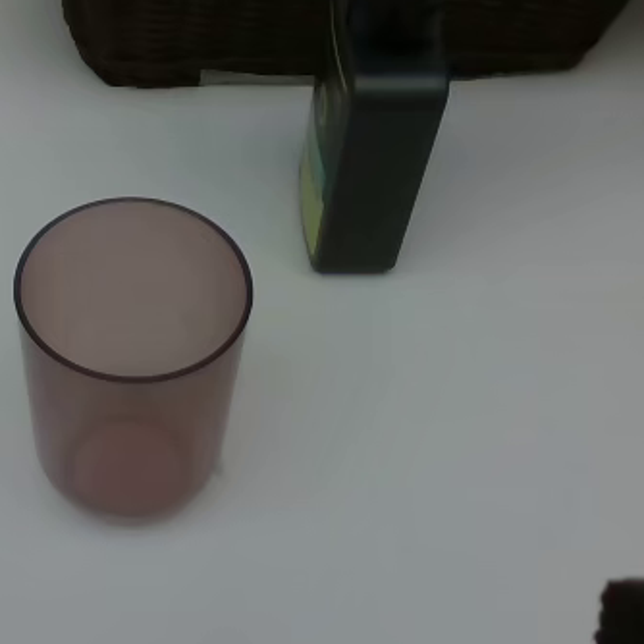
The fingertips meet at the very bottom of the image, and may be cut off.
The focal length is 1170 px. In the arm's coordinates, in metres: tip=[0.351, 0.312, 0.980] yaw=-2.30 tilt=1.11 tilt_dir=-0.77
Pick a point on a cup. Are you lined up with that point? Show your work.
Cup: at (132, 355)
Where the gripper would land, going straight down: below the picture
Offset right in the picture ≈ 0.001 m
Offset up in the picture ≈ 0.205 m
Picture right, in the arm's axes = (cos(yaw), sin(yaw)) = (cos(-2.30), sin(-2.30)) = (-0.666, -0.746)
Picture up, in the arm's axes = (-sin(yaw), cos(yaw)) = (0.746, -0.666)
Move = offset right × picture right + offset up × picture up = 0.001 × (-0.666, -0.746) + 0.205 × (0.746, -0.666) = (0.152, -0.137) m
Goal = tip + move = (0.351, 0.312) + (0.152, -0.137) = (0.503, 0.175) m
Length of the move = √(0.152² + (-0.137)²) = 0.205 m
Lined up (within 0.02 m)? 0.205 ≥ 0.02, so no
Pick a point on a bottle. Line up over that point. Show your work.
Bottle: at (378, 141)
Where the gripper would land, going straight down: below the picture
Offset right in the picture ≈ 0.082 m
Offset up in the picture ≈ 0.257 m
Picture right, in the arm's axes = (cos(yaw), sin(yaw)) = (cos(-2.30), sin(-2.30)) = (-0.666, -0.746)
Picture up, in the arm's axes = (-sin(yaw), cos(yaw)) = (0.746, -0.666)
Move = offset right × picture right + offset up × picture up = 0.082 × (-0.666, -0.746) + 0.257 × (0.746, -0.666) = (0.137, -0.232) m
Goal = tip + move = (0.351, 0.312) + (0.137, -0.232) = (0.488, 0.080) m
Length of the move = √(0.137² + (-0.232)²) = 0.269 m
Lined up to begin with (within 0.02 m)? 0.269 ≥ 0.02, so no
